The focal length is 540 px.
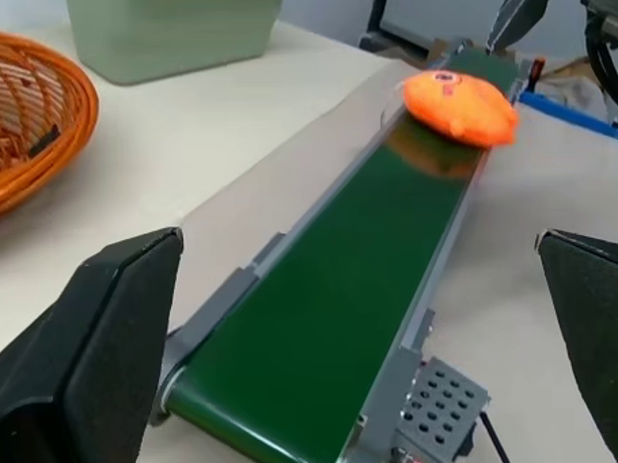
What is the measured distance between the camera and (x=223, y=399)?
234 mm

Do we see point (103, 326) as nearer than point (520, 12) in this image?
Yes

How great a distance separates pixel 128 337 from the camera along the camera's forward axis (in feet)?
0.244

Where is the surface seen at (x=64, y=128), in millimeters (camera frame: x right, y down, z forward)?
(-191, -81, 416)

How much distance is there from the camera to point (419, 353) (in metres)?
0.271

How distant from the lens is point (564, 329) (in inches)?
3.67

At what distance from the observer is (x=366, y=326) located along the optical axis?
0.912ft

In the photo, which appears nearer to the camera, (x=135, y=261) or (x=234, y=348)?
(x=135, y=261)

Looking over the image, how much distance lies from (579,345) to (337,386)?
0.560 feet

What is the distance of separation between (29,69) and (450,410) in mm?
428

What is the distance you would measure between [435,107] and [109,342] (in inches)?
15.99

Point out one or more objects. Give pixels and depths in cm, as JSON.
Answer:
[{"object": "belt", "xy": [328, 334], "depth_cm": 27.0}, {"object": "toy", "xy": [461, 106], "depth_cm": 42.5}]

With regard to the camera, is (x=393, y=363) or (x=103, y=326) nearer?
(x=103, y=326)

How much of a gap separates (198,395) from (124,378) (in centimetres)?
17.0

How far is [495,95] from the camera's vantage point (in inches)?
16.96

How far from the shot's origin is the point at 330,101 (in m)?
0.656

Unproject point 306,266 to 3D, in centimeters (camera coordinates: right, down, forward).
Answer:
(-0.1, 2.0, 30.5)

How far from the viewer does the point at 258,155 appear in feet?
1.707
